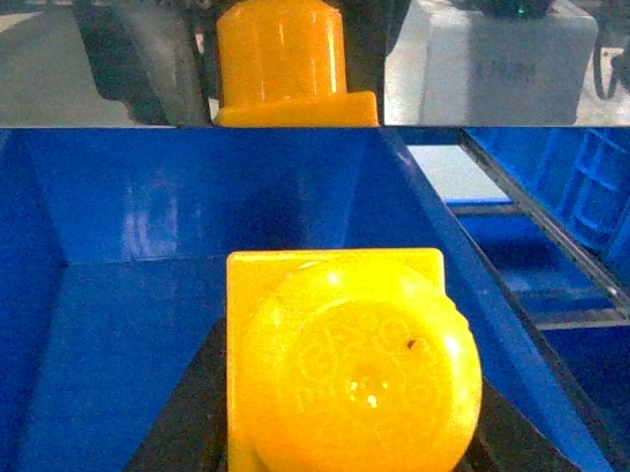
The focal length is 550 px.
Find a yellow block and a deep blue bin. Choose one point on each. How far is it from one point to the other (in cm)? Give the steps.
Yellow block: at (351, 383), depth ≈ 6.3 cm
Deep blue bin: at (95, 328), depth ≈ 52.5 cm
Gap across the image ≈ 20.0 cm
Depth gap = 52.5 − 6.3 = 46.2 cm
Distance = √(gap across the image² + depth gap²) = √(20.0² + 46.2²) = 50.3 cm
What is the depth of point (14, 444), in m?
0.421
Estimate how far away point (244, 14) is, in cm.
13.0
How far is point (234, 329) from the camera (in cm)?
7.6
